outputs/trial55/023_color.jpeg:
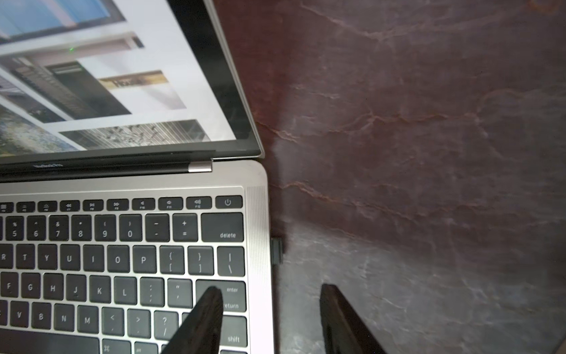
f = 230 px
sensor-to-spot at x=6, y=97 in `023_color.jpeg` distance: 8.0 cm
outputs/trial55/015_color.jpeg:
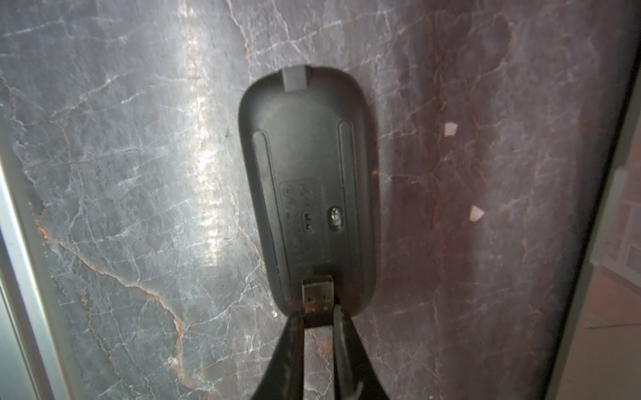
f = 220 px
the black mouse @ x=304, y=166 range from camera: 8.8 cm
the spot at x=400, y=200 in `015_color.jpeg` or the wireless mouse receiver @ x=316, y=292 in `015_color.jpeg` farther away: the spot at x=400, y=200 in `015_color.jpeg`
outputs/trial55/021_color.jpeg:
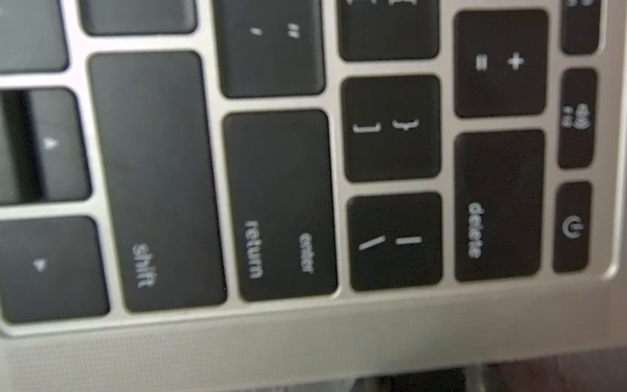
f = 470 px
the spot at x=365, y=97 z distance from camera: 7.6 cm
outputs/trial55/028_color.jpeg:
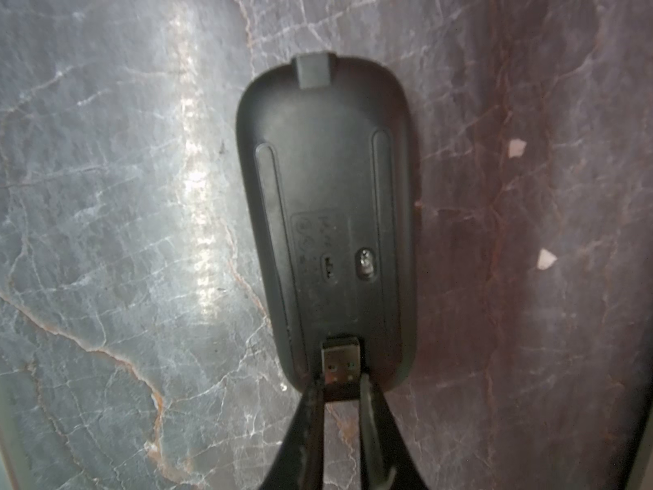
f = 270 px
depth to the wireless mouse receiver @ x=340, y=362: 9.2 cm
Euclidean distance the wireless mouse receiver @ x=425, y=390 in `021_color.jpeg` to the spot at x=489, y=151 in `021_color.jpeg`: 4.6 cm
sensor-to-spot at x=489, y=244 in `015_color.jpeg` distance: 13.2 cm
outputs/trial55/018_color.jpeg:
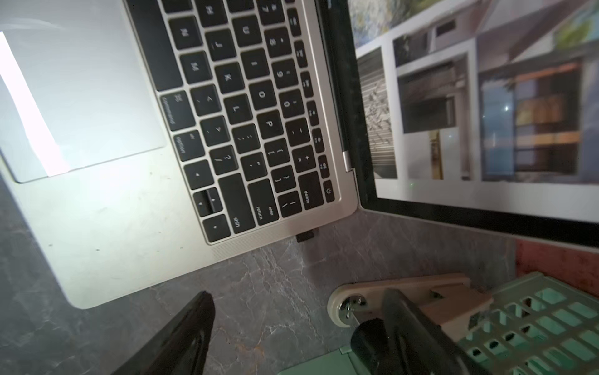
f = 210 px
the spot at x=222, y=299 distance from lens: 17.2 cm
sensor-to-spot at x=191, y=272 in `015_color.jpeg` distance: 12.4 cm
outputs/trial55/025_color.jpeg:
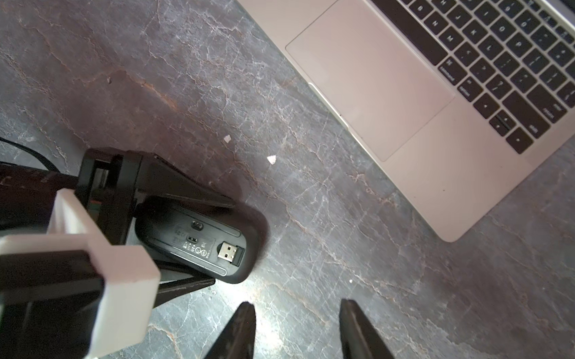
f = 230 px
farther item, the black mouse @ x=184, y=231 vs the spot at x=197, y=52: the spot at x=197, y=52
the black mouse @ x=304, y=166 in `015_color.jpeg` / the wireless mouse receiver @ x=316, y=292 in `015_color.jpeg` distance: 5.0 cm
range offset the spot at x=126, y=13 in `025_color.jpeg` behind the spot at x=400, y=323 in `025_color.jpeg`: 6.3 cm
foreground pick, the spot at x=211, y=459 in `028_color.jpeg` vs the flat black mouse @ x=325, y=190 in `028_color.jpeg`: the flat black mouse @ x=325, y=190 in `028_color.jpeg`
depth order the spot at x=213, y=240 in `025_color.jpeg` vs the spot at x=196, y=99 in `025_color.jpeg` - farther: the spot at x=196, y=99 in `025_color.jpeg`
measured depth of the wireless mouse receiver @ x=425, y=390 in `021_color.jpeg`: 9.4 cm
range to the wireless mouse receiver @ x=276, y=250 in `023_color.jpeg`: 13.0 cm
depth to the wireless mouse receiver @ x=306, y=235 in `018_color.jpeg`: 17.4 cm
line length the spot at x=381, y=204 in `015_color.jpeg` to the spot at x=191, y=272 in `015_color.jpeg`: 11.0 cm
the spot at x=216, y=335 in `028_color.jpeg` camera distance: 12.0 cm
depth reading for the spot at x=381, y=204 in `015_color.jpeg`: 12.3 cm
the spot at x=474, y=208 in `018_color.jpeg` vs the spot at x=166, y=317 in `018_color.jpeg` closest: the spot at x=474, y=208 in `018_color.jpeg`
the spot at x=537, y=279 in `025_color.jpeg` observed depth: 18.3 cm
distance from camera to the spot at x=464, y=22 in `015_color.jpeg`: 10.5 cm
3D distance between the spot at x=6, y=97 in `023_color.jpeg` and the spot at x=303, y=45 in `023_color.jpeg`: 13.9 cm
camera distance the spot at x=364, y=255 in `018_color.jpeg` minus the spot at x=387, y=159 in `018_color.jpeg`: 5.1 cm
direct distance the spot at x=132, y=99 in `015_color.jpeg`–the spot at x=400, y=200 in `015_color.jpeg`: 13.9 cm
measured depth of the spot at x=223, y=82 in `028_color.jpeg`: 9.6 cm
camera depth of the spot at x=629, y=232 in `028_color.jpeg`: 11.4 cm
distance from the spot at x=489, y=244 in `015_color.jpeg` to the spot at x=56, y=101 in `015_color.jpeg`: 23.1 cm
